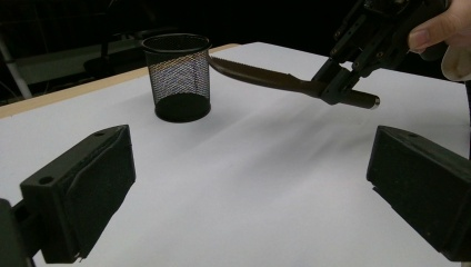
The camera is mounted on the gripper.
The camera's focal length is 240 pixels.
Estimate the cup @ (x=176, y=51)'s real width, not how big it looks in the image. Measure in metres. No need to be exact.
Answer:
approx. 0.08 m
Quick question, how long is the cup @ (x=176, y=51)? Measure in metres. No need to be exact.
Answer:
approx. 0.13 m
